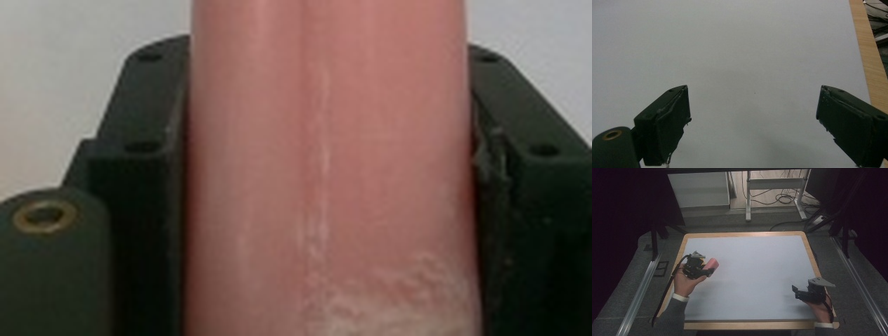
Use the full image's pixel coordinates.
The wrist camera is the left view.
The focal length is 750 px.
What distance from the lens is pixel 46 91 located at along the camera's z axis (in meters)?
0.235

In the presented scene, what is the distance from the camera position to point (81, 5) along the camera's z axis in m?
0.245

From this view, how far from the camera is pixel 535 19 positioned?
0.853ft

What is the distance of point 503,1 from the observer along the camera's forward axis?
261 mm

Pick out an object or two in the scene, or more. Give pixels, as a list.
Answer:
- sausage (327, 67)

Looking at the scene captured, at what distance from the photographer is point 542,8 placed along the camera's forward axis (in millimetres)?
262
